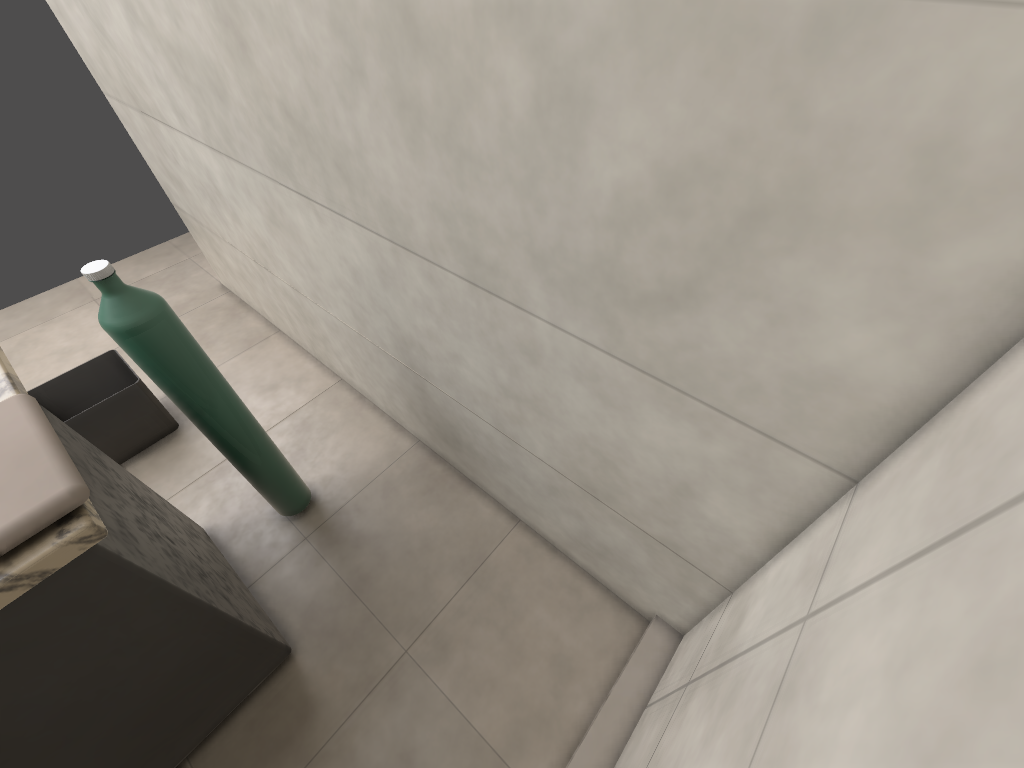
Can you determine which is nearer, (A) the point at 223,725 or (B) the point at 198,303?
(A) the point at 223,725

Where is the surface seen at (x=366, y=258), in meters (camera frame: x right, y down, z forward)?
(-0.355, -0.306, 1.084)

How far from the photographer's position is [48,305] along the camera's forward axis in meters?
2.317

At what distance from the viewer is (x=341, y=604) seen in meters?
1.319

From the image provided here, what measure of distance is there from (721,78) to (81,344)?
281.4 centimetres

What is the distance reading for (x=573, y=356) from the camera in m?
0.780

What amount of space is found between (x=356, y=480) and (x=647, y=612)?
3.416ft

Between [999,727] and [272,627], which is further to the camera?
[272,627]

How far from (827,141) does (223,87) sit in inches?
49.56

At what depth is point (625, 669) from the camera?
112.6 centimetres

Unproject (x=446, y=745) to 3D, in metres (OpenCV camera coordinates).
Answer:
(-0.162, 0.893, 1.098)

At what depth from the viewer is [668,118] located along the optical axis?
1.478 feet

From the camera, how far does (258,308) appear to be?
2.179m

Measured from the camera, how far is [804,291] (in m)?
0.463

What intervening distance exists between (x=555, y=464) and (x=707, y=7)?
866 mm

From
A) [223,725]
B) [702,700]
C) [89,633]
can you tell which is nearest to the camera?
[702,700]

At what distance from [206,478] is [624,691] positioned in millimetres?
1537

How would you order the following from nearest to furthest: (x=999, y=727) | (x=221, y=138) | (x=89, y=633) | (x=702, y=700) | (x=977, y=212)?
(x=999, y=727) → (x=977, y=212) → (x=702, y=700) → (x=89, y=633) → (x=221, y=138)

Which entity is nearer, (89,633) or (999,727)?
(999,727)

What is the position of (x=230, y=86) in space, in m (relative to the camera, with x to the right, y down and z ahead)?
(-0.646, -0.683, 1.020)

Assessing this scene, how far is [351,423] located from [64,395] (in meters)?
1.012

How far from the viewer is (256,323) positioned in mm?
2179

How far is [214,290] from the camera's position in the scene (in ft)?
7.767
